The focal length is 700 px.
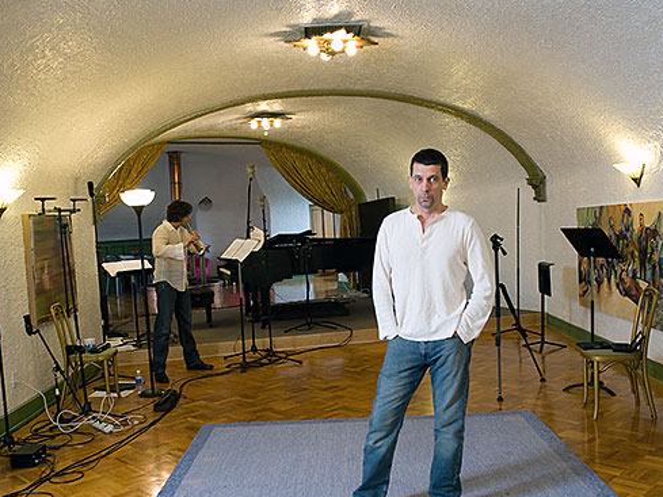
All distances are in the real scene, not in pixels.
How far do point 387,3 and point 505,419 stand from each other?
2.83m

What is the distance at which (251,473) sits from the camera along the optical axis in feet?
12.7

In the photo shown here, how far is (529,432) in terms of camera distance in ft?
14.4

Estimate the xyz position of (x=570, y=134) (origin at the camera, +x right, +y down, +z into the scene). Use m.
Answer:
(2.20, -1.05, 6.45)

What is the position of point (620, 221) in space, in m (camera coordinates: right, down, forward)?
(2.59, -0.24, 6.27)

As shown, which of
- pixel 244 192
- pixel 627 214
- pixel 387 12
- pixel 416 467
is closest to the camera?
pixel 416 467

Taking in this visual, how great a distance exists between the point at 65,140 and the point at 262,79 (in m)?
1.83

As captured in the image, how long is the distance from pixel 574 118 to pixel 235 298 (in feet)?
23.9

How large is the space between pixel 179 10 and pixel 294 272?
172 inches

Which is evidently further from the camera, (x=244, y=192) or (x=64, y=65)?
(x=244, y=192)

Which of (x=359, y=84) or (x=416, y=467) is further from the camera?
(x=359, y=84)

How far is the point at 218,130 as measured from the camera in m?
10.0

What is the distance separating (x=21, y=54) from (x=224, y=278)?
500cm

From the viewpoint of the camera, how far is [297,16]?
456cm

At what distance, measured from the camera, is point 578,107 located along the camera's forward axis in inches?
226

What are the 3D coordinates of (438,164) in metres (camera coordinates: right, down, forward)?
(0.46, -0.36, 3.00)

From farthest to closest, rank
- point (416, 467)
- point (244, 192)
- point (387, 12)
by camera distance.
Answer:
point (244, 192) → point (387, 12) → point (416, 467)

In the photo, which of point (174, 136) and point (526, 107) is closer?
point (526, 107)

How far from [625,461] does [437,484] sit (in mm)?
1409

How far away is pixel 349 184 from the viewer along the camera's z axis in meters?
12.5

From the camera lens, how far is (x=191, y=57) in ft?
16.8

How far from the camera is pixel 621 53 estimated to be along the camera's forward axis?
4427 millimetres

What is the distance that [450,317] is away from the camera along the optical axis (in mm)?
2969
